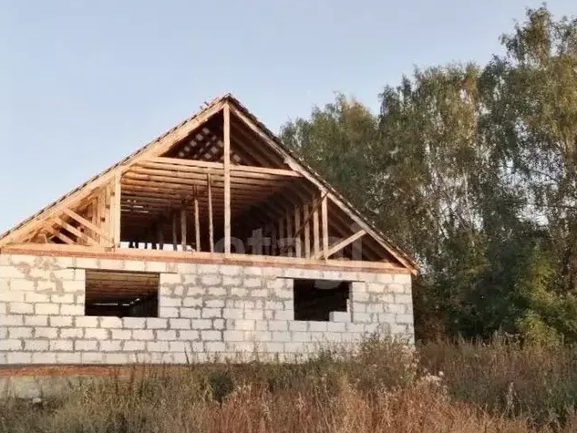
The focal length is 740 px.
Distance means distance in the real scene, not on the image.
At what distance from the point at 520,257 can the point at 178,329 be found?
38.9ft

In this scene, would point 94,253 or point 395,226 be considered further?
point 395,226

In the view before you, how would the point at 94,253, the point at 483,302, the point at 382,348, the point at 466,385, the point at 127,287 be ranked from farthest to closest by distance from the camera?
the point at 483,302, the point at 127,287, the point at 94,253, the point at 382,348, the point at 466,385

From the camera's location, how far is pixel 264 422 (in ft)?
19.3

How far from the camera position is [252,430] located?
213 inches

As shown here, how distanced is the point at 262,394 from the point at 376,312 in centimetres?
895

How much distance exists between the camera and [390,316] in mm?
16390

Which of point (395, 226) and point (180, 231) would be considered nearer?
point (180, 231)

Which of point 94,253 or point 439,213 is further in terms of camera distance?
point 439,213

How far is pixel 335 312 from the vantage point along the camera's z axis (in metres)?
16.2

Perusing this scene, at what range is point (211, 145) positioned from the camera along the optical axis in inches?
689

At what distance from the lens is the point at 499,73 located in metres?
26.2

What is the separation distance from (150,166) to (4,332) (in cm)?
456

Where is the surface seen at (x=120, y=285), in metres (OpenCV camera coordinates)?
(-3.85, 1.59, 16.99)

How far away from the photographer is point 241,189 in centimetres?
1731

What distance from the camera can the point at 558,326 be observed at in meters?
20.5

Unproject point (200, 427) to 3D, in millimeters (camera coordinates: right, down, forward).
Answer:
(-672, 1624, 5633)

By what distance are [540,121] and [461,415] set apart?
1865 cm

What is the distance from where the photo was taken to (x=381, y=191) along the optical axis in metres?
28.2

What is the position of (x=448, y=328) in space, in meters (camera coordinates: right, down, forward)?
(5.12, 3.58, 23.59)

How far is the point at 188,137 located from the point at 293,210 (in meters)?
2.98

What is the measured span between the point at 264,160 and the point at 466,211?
12598mm

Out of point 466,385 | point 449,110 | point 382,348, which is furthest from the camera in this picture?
point 449,110
